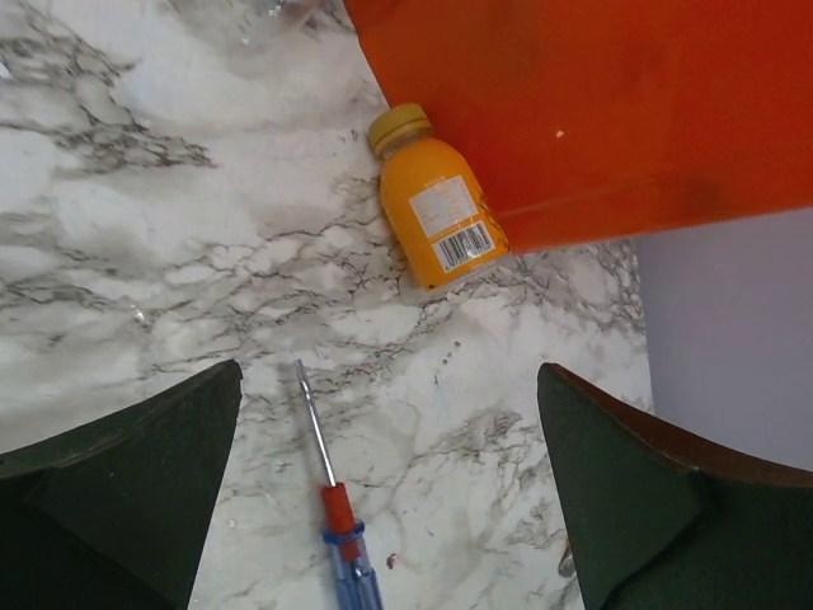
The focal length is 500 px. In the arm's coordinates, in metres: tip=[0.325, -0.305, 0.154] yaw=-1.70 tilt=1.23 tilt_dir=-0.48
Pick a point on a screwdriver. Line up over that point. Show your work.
Screwdriver: at (357, 583)
Spot straight below the gripper: (202, 390)
Gap right in the image ≈ 0.089 m
Gap up in the image ≈ -0.103 m
Image right, in the arm's axes = (cos(yaw), sin(yaw)) = (cos(-1.70), sin(-1.70)) = (-0.129, -0.992)
Image up, in the arm's axes = (-sin(yaw), cos(yaw)) = (0.992, -0.129)
Move = gap right * image right + gap up * image up = 0.089 * (-0.129, -0.992) + (-0.103) * (0.992, -0.129) = (-0.114, -0.075) m
Target = tip + move = (0.325, -0.305) + (-0.114, -0.075) = (0.211, -0.380) m
Distance to move = sqrt((-0.114)^2 + (-0.075)^2) = 0.136 m
Already lined up (within 0.02 m)? 0.136 >= 0.02, so no
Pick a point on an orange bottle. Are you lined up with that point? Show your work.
Orange bottle: at (450, 235)
Spot straight below the gripper: (202, 390)
Gap right in the image ≈ 0.116 m
Gap up in the image ≈ 0.095 m
Image right, in the arm's axes = (cos(yaw), sin(yaw)) = (cos(-1.70), sin(-1.70)) = (-0.129, -0.992)
Image up, in the arm's axes = (-sin(yaw), cos(yaw)) = (0.992, -0.129)
Move = gap right * image right + gap up * image up = 0.116 * (-0.129, -0.992) + 0.095 * (0.992, -0.129) = (0.079, -0.127) m
Target = tip + move = (0.325, -0.305) + (0.079, -0.127) = (0.404, -0.432) m
Distance to move = sqrt(0.079^2 + (-0.127)^2) = 0.150 m
Lined up (within 0.02 m)? 0.150 >= 0.02, so no
